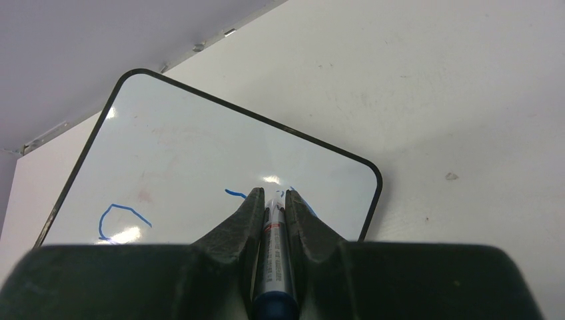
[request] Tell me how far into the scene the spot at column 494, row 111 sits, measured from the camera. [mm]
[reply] I'd say 310 millimetres.
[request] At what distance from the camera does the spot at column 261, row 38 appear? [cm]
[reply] It's about 51.0 centimetres away.
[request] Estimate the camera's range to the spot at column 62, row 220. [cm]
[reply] It's about 27.9 centimetres away.
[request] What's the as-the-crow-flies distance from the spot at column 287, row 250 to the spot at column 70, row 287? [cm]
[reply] My estimate is 7.3 centimetres.
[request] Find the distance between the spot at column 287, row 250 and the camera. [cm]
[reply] Estimated at 9.7 centimetres.
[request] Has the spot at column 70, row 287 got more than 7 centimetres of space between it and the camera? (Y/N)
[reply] N
